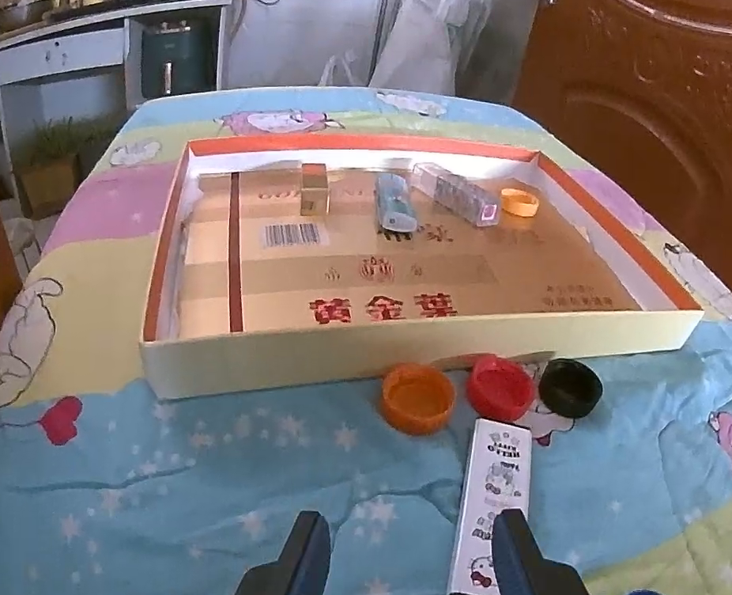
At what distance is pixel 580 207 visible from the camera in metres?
0.359

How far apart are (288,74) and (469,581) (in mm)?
2114

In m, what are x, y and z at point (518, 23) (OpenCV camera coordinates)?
(0.484, -0.983, 1.442)

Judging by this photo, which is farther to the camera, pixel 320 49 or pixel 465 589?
pixel 320 49

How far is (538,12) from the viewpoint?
96.7cm

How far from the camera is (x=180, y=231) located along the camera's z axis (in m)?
0.286

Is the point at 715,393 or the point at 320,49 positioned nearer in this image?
the point at 715,393

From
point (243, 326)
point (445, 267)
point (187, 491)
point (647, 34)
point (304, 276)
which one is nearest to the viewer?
point (187, 491)

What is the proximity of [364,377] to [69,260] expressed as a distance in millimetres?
201

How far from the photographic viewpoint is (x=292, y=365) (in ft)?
0.645

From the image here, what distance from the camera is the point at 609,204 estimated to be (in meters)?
0.439

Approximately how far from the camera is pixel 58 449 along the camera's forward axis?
0.164 m

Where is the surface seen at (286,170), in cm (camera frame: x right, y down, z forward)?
(-6.3, -10.2, 37.4)

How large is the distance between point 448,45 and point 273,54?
2.744ft

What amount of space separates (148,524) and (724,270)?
761 mm

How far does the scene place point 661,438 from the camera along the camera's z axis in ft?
0.660

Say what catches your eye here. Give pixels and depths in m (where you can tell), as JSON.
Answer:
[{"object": "orange cap", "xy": [416, 396], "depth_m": 0.200}, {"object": "long white box", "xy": [492, 517]}, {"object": "tray", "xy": [419, 351], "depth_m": 0.209}, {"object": "quilt-covered bench", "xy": [166, 479], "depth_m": 0.162}]

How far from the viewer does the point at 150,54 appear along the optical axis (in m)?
1.457
